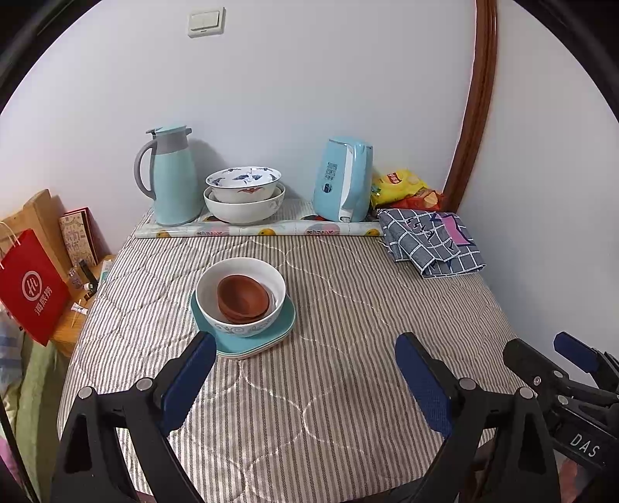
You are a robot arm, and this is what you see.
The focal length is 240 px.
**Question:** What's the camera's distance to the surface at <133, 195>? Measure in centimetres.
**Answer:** 56.8 centimetres

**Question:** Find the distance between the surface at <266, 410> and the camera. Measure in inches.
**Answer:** 10.2 inches

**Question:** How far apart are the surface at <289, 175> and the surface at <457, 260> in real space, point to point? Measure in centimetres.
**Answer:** 50.3 centimetres

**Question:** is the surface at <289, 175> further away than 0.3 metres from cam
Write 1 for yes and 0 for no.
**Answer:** 1

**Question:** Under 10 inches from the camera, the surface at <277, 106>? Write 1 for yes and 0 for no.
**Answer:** 0

